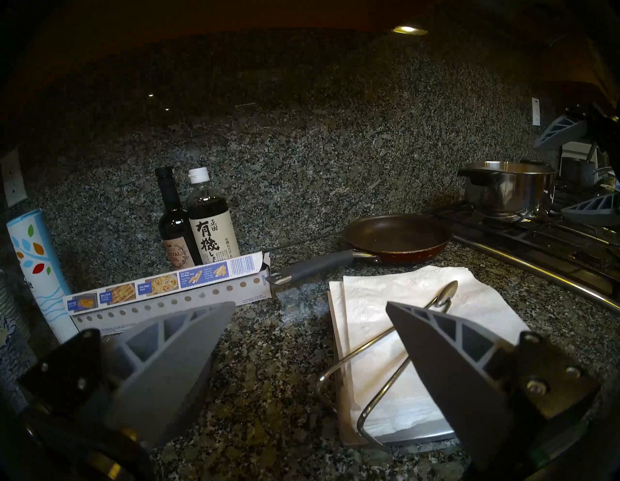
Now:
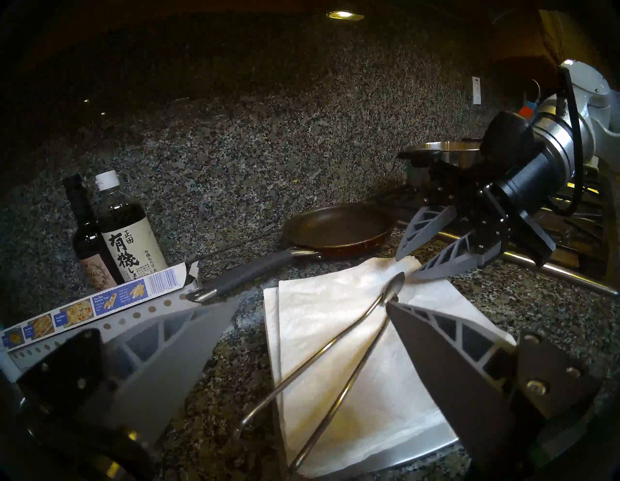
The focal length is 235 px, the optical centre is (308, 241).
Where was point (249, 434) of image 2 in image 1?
[312, 399]
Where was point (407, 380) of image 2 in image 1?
hidden
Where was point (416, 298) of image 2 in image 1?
[467, 304]
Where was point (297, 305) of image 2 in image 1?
[361, 296]
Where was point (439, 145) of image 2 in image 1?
[498, 164]
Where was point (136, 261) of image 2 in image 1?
[217, 246]
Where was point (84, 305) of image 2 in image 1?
[170, 278]
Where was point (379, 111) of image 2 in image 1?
[441, 127]
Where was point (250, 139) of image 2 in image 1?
[319, 148]
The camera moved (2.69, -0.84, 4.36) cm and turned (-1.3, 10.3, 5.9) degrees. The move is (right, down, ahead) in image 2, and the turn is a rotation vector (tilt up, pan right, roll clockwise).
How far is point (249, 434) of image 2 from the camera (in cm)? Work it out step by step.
Same point in image 1: (312, 399)
Lens distortion: too large to triangulate
Estimated depth ≈ 16.2 cm
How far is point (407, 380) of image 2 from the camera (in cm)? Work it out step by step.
Same point in image 1: hidden, so can't triangulate
Estimated depth ≈ 13.9 cm
